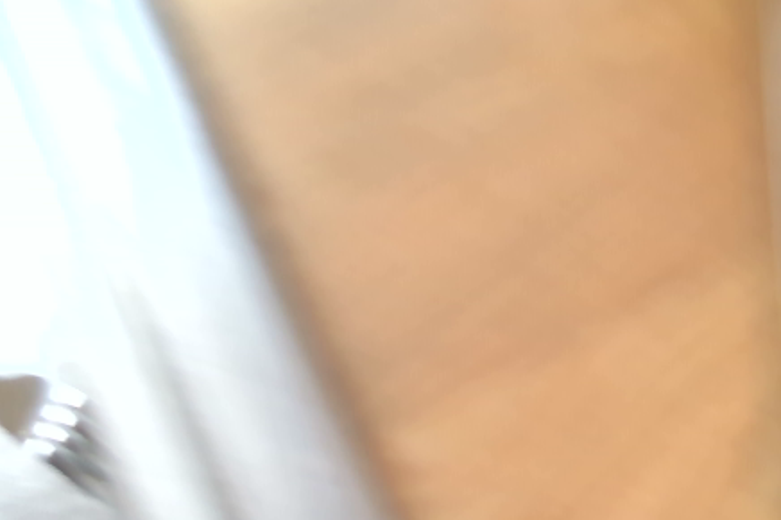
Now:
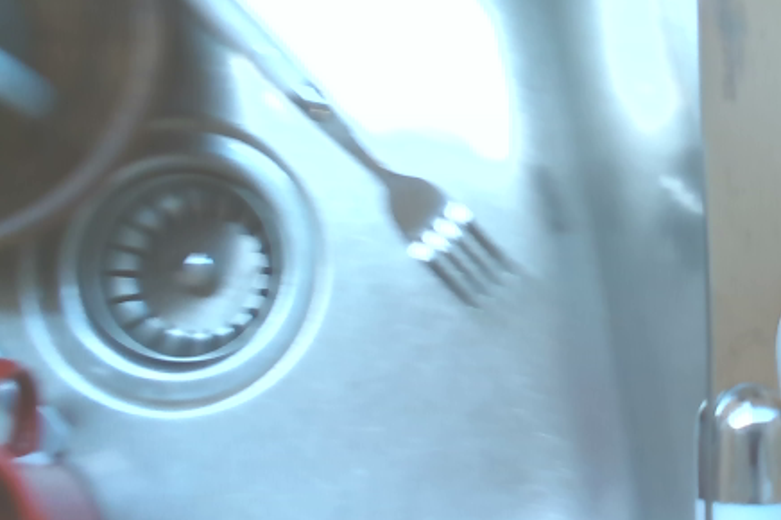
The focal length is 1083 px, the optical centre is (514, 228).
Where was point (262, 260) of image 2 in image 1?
out of view
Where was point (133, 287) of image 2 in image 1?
out of view
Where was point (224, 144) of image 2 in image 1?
out of view
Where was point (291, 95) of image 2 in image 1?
out of view
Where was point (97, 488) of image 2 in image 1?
out of view
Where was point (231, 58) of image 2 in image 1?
out of view
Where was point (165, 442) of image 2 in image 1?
out of view
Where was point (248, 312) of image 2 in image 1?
out of view
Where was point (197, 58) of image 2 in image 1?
out of view
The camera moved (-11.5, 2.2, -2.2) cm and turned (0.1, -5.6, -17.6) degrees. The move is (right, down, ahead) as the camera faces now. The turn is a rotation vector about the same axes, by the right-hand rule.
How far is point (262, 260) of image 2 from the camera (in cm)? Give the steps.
In image 1: out of view, so can't triangulate
Depth ≈ 44.3 cm
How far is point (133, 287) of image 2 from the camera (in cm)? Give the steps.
In image 1: out of view, so can't triangulate
Depth ≈ 44.3 cm
